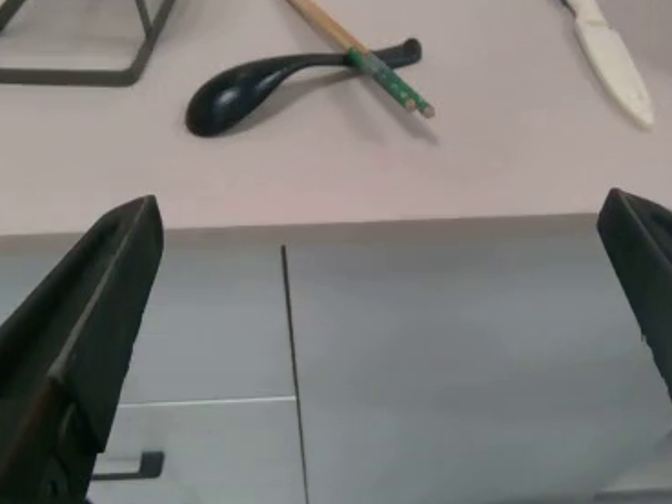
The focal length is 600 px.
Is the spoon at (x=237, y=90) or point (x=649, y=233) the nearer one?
Point (x=649, y=233)
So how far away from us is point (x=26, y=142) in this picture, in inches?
12.4 in
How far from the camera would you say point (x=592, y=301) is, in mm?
374 mm
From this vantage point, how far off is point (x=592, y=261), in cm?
33.5 cm
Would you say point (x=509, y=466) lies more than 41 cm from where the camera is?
Yes
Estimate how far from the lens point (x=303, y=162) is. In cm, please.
30.8 cm
